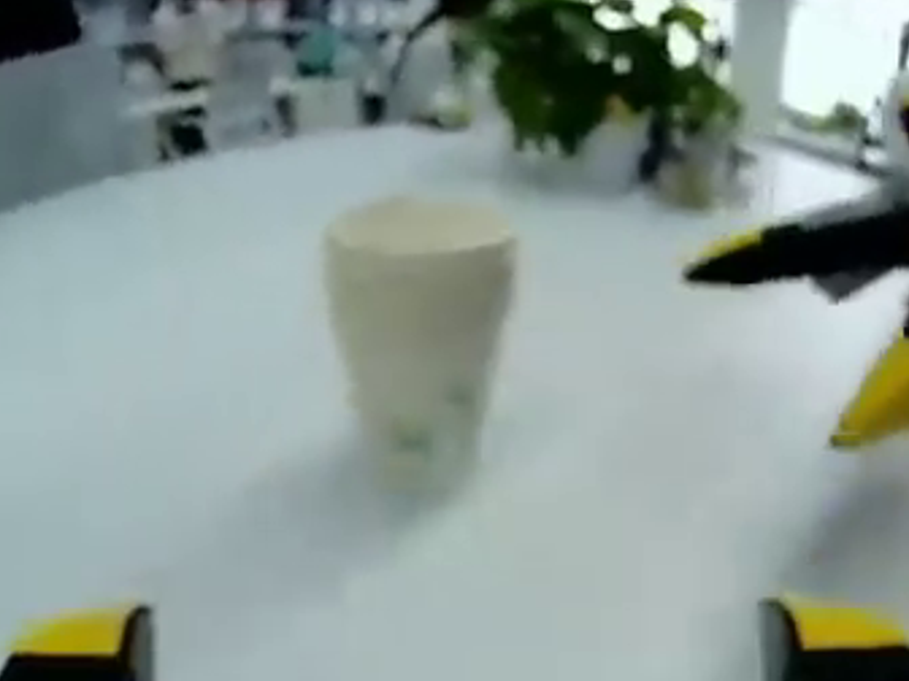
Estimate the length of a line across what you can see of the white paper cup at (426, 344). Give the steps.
True size ~ 5.8 cm
Opposite edges: (339, 344), (496, 344)
Size in the image = 496 - 339 = 157 px
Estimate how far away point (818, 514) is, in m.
0.234
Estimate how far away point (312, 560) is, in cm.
21.5
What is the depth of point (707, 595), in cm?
19.9
